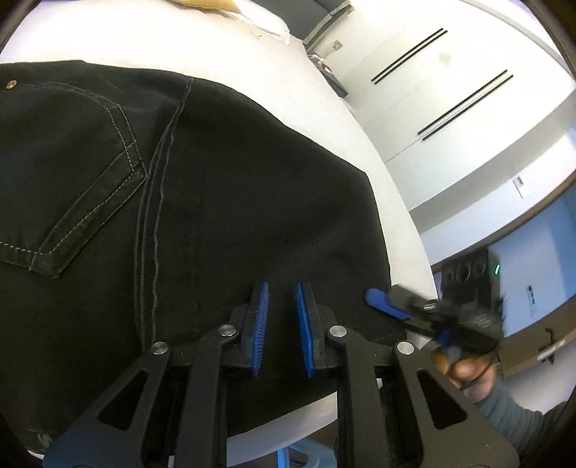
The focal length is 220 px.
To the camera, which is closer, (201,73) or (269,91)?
(201,73)

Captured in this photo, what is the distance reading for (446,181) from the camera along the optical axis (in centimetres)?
124.1

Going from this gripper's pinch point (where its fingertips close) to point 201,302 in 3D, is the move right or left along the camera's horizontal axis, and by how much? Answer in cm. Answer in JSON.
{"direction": "left", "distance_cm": 4.6}

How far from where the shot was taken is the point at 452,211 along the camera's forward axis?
1362mm

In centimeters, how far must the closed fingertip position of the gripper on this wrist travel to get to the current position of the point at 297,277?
2.8

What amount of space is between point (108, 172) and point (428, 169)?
1762mm

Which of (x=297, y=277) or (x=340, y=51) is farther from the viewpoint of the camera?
(x=340, y=51)

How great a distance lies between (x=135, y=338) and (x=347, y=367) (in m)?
0.094

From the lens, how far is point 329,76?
1.626 m

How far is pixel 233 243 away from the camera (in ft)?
0.449

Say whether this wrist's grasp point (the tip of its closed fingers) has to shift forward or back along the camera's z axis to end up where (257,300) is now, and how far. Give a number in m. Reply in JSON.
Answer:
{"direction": "back", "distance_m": 0.025}

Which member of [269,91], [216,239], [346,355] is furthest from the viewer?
[269,91]

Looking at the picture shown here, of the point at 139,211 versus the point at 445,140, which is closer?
the point at 139,211

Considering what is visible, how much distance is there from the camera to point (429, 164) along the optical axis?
1.347m

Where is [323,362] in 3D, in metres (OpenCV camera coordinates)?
(0.013, 0.043, 0.069)

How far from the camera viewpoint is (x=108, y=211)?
0.091 metres

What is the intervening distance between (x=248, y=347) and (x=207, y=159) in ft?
0.425

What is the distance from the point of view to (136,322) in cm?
8.3

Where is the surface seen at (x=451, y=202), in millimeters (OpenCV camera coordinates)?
(1224, -272, 1322)

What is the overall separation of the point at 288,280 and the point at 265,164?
0.323 feet

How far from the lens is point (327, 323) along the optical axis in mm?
92

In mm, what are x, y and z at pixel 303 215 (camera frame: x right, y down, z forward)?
(13, -19, 184)

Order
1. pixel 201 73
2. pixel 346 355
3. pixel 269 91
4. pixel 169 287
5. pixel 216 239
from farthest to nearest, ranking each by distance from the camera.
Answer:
pixel 269 91 → pixel 201 73 → pixel 216 239 → pixel 169 287 → pixel 346 355

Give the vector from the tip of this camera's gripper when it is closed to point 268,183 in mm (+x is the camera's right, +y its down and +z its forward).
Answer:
(-15, -80, 46)

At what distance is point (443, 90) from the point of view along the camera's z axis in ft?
3.988

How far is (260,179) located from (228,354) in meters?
0.136

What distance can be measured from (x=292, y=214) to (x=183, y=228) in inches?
3.45
